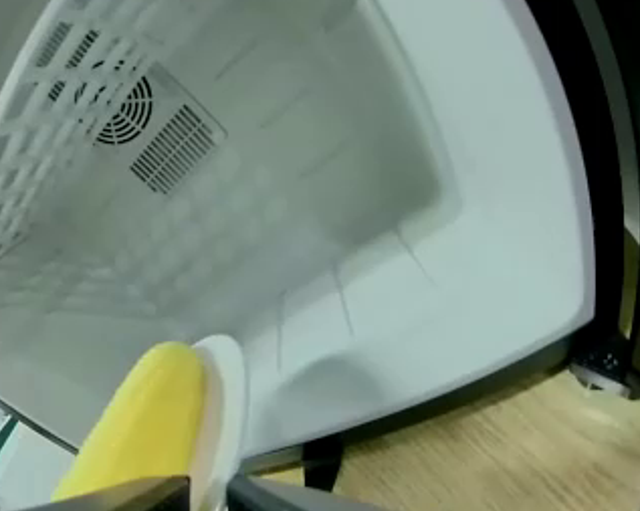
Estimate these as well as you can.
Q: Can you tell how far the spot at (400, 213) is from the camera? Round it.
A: around 0.30 m
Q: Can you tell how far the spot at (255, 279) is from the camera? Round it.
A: around 0.35 m
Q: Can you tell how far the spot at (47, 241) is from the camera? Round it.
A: around 0.27 m
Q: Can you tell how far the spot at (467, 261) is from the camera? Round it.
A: around 0.21 m
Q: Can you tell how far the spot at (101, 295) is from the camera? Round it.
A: around 0.30 m
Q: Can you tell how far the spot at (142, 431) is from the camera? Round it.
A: around 0.10 m
